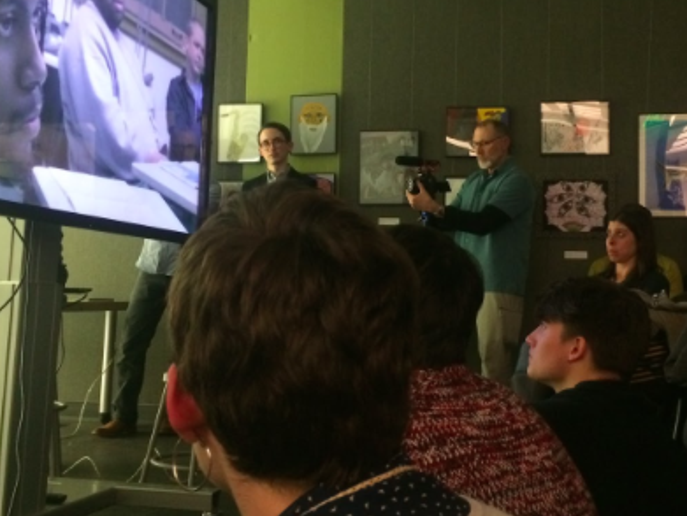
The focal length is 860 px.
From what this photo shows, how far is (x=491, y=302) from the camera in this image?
3.94 m

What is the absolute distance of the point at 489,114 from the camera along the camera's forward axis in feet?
15.8

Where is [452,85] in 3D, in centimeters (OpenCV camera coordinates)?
(63, -101, 491)

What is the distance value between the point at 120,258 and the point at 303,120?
55.4 inches

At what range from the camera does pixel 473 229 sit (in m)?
3.71

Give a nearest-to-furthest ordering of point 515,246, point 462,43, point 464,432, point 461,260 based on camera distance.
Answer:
point 464,432, point 461,260, point 515,246, point 462,43

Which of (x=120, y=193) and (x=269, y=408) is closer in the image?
(x=269, y=408)

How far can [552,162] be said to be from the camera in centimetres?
474

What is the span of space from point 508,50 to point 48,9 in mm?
3141

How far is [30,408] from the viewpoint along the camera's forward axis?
2.52 meters

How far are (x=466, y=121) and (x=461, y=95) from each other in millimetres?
168

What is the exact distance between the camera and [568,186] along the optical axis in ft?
15.5

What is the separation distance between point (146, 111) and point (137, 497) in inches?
50.4

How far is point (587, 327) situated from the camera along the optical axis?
1761mm

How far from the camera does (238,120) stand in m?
5.24

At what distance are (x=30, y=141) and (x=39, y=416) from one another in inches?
32.2

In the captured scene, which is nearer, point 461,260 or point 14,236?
point 461,260

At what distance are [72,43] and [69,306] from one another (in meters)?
1.15

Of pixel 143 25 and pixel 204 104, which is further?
pixel 204 104

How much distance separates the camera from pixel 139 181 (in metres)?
2.76

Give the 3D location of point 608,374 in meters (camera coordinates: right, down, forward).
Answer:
(0.54, 0.24, 1.73)

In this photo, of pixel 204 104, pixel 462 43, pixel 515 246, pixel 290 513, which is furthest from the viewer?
pixel 462 43

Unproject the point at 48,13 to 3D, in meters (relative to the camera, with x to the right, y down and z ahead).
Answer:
(-0.77, -0.64, 2.26)
